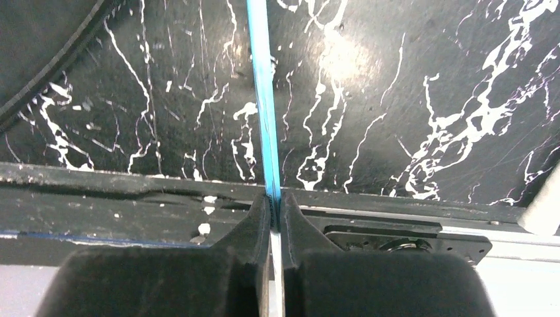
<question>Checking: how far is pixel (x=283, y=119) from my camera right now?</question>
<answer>23.2 cm</answer>
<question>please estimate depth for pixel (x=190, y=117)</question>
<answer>22.9 cm</answer>
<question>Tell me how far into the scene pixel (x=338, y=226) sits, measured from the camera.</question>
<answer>31.0 cm</answer>
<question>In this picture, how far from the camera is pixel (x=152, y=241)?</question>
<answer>31.9 cm</answer>
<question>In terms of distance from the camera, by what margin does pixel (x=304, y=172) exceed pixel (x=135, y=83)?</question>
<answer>5.3 cm</answer>
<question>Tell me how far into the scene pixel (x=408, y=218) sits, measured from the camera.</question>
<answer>31.7 cm</answer>
